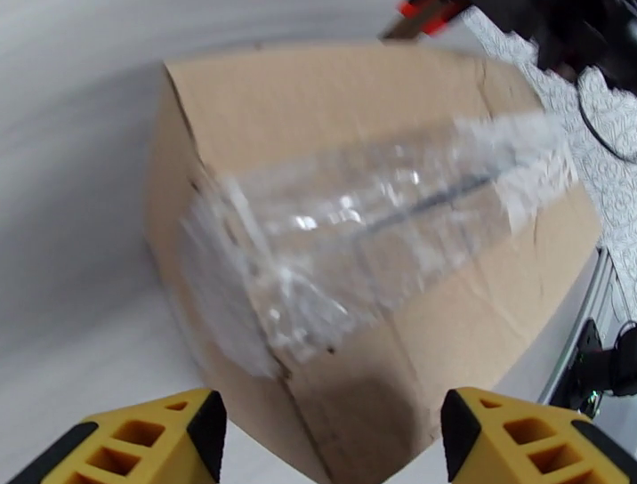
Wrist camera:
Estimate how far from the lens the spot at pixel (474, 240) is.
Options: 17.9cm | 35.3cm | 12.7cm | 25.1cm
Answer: 12.7cm
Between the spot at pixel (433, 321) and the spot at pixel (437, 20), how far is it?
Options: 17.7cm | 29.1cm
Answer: 17.7cm
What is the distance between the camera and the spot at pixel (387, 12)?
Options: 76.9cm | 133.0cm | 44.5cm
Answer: 44.5cm
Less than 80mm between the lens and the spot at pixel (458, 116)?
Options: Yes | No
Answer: No
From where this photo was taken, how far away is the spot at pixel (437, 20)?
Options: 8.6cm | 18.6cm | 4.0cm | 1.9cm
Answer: 18.6cm
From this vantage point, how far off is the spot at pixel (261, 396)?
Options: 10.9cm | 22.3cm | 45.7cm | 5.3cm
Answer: 10.9cm
